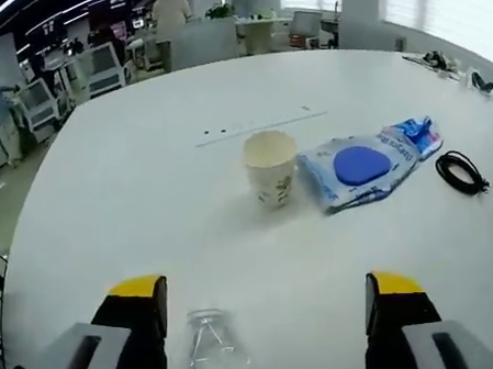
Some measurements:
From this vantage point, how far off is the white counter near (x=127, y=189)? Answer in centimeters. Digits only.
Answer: 33.1
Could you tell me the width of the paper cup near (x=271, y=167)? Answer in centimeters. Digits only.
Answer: 5.4
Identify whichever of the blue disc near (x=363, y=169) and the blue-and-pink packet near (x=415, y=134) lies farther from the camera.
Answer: blue-and-pink packet
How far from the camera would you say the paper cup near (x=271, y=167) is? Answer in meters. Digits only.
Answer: 0.240
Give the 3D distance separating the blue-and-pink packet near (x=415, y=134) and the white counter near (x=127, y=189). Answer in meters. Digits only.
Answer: 0.535
